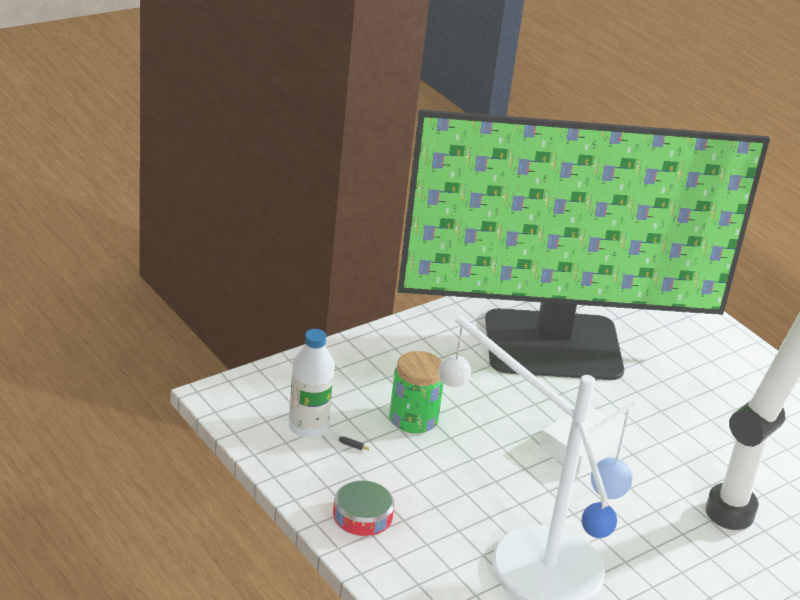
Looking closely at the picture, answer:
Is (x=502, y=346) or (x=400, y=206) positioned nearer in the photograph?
(x=502, y=346)

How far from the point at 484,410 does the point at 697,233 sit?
1.429ft

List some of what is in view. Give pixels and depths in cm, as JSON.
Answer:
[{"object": "monitor", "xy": [574, 227], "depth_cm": 246.5}, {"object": "ball", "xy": [613, 477], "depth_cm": 211.4}]

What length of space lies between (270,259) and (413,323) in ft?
3.250

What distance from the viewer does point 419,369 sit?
2.339 m

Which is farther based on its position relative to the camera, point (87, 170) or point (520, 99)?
point (520, 99)

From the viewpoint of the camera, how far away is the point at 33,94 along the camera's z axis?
4923mm

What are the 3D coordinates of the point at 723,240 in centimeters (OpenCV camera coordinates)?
(50.9, -9.4, 248.4)

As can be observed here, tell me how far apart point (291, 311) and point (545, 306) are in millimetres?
1081

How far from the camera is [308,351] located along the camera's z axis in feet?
7.491

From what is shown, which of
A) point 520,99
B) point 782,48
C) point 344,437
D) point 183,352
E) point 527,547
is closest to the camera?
point 527,547

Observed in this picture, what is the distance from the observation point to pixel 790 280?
14.679 ft

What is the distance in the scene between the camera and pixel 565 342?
8.522 feet

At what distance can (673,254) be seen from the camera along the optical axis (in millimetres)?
2498

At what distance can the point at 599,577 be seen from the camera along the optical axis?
2.153m

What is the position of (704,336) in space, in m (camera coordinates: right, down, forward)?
(0.515, 0.062, 2.668)

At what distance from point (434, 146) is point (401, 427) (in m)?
0.426

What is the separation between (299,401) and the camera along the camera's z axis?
7.607ft
